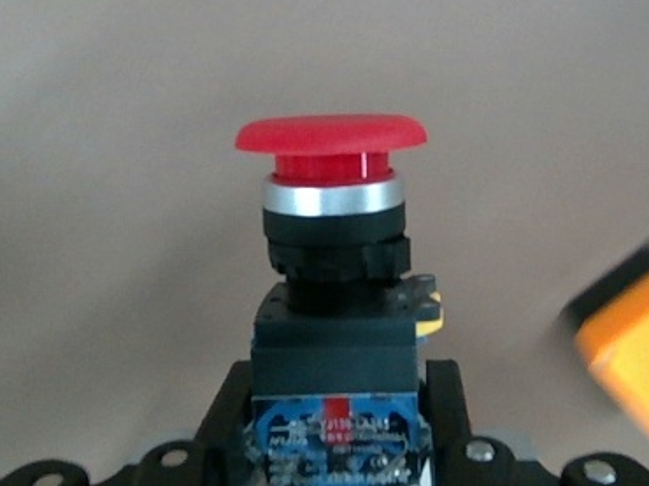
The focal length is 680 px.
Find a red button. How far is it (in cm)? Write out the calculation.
Position in the image: (320, 150)
Endpoints: (241, 150), (397, 150)
Span in the image = 397 - 241 = 156 px
Real span ≈ 3.5 cm
Distance from the camera = focal length * real span / span in the image = 680 * 3.5 / 156 = 15.3 cm
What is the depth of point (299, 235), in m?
0.14
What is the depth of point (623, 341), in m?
0.38
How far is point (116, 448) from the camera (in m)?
0.46
